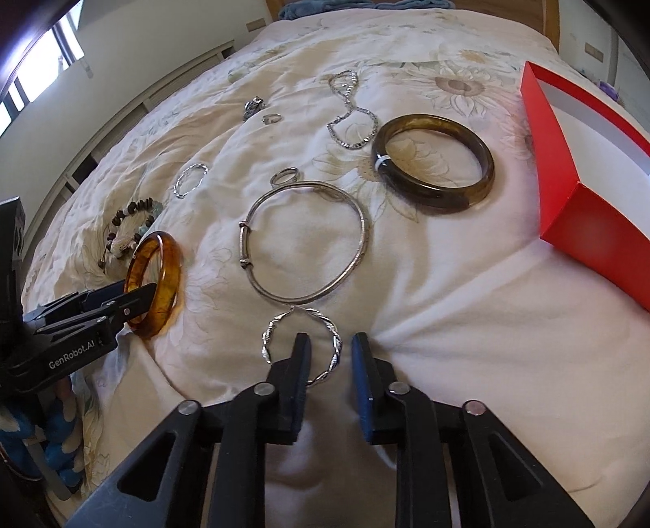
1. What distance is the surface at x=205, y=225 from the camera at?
15.3 cm
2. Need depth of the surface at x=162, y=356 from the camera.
10.9 cm
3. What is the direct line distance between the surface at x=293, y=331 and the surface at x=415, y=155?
12.1 cm
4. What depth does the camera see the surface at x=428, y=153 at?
13.5 cm
